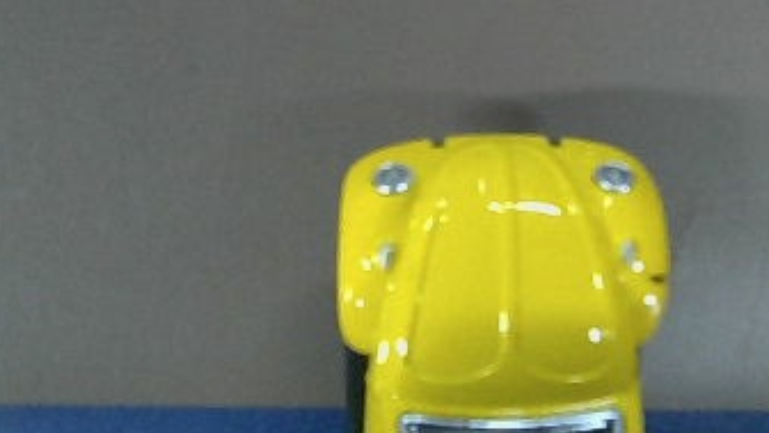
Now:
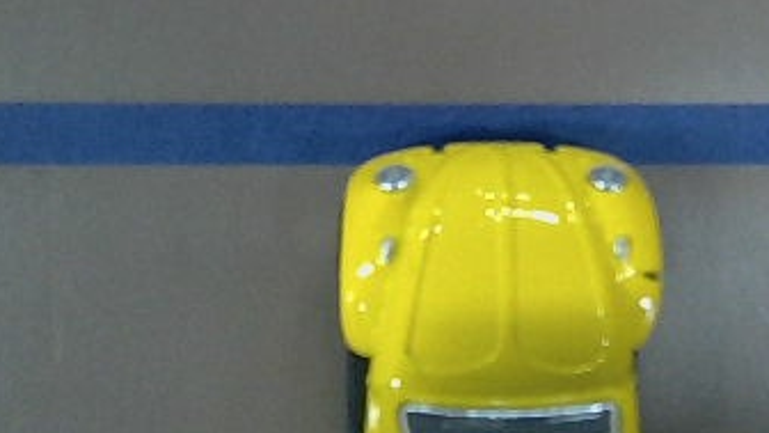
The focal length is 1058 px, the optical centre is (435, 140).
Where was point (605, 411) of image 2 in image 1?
moved
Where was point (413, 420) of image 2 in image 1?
moved
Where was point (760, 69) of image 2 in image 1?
[733, 378]
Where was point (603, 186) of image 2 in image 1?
moved
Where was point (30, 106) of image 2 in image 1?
[48, 407]
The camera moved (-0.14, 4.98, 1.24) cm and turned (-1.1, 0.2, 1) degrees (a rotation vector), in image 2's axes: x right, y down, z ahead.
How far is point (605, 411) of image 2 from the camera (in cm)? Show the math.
In image 1: it moved, so can't triangulate
Depth: about 14.1 cm
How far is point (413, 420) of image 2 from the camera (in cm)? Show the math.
In image 1: it moved, so can't triangulate
Depth: about 14.0 cm
